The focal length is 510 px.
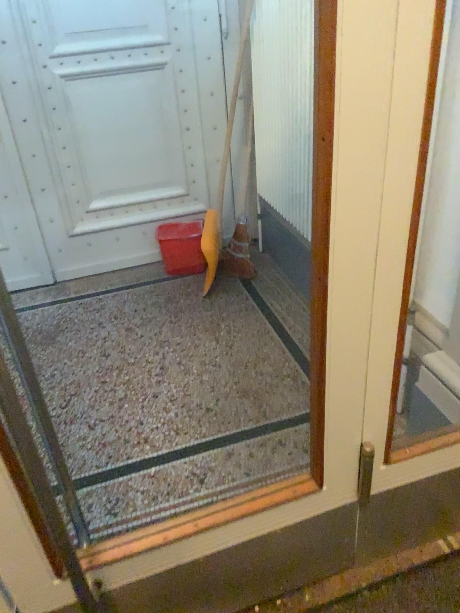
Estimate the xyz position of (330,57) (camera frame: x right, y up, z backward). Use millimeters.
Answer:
(150, 359, -754)

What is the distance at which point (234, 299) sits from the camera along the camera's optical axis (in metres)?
2.90

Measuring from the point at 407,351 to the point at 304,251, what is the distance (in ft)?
3.26

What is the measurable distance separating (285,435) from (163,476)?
0.49m

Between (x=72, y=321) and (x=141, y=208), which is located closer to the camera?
(x=72, y=321)

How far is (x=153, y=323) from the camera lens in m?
2.73

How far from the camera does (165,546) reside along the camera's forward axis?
1.16m

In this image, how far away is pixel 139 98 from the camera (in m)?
2.87

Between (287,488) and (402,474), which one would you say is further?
(402,474)

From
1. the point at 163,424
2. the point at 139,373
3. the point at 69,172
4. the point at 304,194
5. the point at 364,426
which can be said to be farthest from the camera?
the point at 69,172

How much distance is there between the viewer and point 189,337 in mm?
2584

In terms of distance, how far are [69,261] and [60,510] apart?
6.50ft

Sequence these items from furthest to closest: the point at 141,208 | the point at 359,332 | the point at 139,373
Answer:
the point at 141,208 > the point at 139,373 > the point at 359,332

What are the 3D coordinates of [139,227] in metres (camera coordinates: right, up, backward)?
(-0.56, 0.45, -3.17)

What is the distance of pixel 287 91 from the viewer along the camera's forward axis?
2.38 metres

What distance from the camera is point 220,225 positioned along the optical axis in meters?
3.35

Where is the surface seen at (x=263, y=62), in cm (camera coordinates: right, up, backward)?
(17, 115, -246)

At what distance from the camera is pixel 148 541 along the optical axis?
115cm

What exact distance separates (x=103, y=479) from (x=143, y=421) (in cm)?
31

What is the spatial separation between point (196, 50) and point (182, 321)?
1500 millimetres

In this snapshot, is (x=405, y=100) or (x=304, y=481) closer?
(x=405, y=100)

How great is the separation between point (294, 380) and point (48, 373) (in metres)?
1.14

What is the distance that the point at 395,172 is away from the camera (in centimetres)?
87
